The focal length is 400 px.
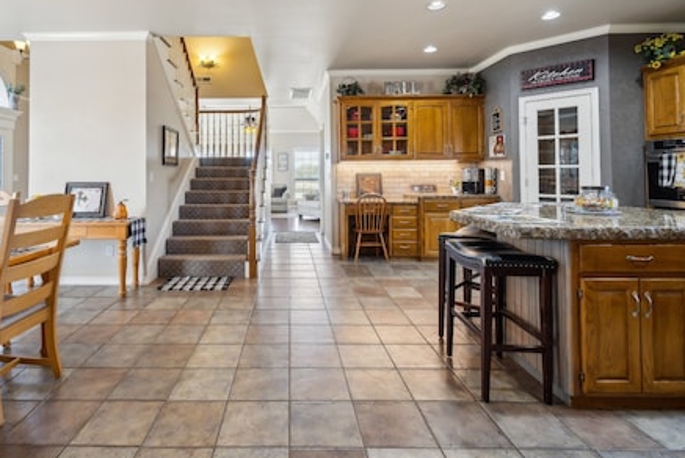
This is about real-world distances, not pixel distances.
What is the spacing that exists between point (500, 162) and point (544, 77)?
1204mm

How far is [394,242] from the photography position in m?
5.88

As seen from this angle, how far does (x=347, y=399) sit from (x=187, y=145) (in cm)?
484

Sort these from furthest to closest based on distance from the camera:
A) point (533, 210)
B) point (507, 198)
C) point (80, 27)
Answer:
point (507, 198) > point (80, 27) > point (533, 210)

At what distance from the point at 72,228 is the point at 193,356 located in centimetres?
214

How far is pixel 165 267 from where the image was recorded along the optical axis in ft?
14.9

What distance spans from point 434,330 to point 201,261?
109 inches

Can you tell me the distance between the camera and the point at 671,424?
7.25 feet

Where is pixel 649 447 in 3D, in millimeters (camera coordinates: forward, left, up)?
(2009, -1268, -905)

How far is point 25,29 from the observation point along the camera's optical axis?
3715 millimetres

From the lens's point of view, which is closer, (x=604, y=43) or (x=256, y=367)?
(x=256, y=367)

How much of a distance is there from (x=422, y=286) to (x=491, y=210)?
1.68 meters

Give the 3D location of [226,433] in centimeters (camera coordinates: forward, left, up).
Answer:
(186, 54, -91)

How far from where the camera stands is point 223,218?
17.8ft

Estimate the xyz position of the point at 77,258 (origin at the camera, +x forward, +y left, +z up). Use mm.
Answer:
(4121, 2945, -322)

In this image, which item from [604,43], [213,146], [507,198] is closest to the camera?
[604,43]

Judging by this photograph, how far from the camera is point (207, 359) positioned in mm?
2580

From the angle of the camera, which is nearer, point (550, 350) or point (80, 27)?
point (550, 350)

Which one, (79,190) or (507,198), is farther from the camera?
(507,198)

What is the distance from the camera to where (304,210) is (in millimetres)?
11519

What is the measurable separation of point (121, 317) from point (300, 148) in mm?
9485

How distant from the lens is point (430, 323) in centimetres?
343

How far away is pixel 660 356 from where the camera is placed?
2268 millimetres
